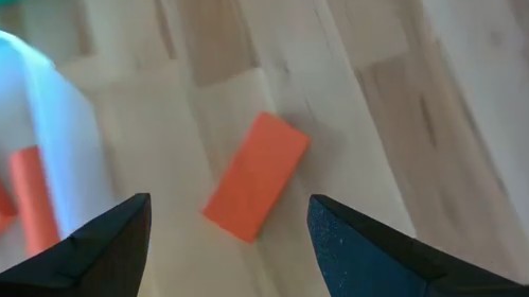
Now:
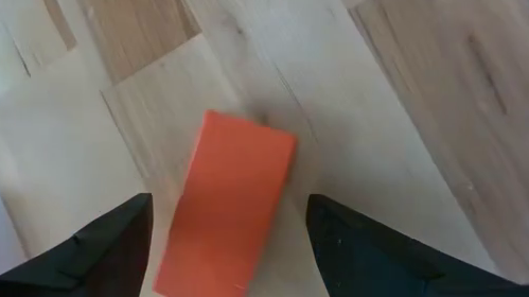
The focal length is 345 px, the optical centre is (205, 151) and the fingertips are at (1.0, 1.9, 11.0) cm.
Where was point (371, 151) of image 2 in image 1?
[354, 157]
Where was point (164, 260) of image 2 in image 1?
[213, 198]
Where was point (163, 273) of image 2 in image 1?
[212, 206]
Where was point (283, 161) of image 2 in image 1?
[298, 153]
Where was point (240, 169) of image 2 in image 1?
[273, 151]
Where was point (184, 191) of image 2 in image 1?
[232, 163]
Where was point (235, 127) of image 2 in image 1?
[275, 126]
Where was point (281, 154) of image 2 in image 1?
[298, 148]
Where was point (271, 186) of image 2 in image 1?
[287, 168]
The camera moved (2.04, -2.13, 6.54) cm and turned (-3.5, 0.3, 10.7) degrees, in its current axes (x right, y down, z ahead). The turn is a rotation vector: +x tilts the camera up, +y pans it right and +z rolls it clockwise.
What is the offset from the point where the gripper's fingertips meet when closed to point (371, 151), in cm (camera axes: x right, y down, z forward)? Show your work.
In image 1: (354, 157)
Lens distortion: small
With the camera's turn undone = (354, 157) rotated by (3.5, -0.3, -10.7) degrees = (349, 108)
Shift in y = 108 − 151 = -43 px
Pixels from centre = 108 − 151 = -43 px
Depth = (focal length × move down − pixels from centre × move ahead) ÷ shift = (345 × (-2.13) − (-43) × 6.54) ÷ (-43) = (-734.85 − (-281.22)) ÷ (-43) = -453.63 ÷ (-43) = 10.5 cm
Right of the camera = (x − centre x) × depth ÷ focal length = (371 − 205) × 10.5 ÷ 345 = 5.1 cm
Down from the camera = (y − centre y) × depth ÷ focal length = (151 − 151) × 10.5 ÷ 345 = 0.0 cm
Offset = (right, down, depth) − fingertips = (5.1, 0.0, 10.5) − (1.0, 1.9, 11.0) = (4.1, -1.9, -0.5) cm
Between the fingers? no
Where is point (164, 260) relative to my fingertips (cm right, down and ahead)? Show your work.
In image 1: (213, 198)
Lens distortion: small
With the camera's turn undone = (213, 198) rotated by (3.5, -0.3, -10.7) degrees = (218, 175)
Shift in y = 175 − 260 = -85 px
Pixels from centre = 175 − 151 = 24 px
Depth = (focal length × move down − pixels from centre × move ahead) ÷ shift = (345 × (-2.13) − 24 × 6.54) ÷ (-85) = (-734.85 − 156.96) ÷ (-85) = -891.81 ÷ (-85) = 10.5 cm
Right of the camera = (x − centre x) × depth ÷ focal length = (164 − 205) × 10.5 ÷ 345 = -1.2 cm
Down from the camera = (y − centre y) × depth ÷ focal length = (260 − 151) × 10.5 ÷ 345 = 3.3 cm
Offset = (right, down, depth) − fingertips = (-1.2, 3.3, 10.5) − (1.0, 1.9, 11.0) = (-2.2, 1.4, -0.5) cm
Between the fingers? maybe
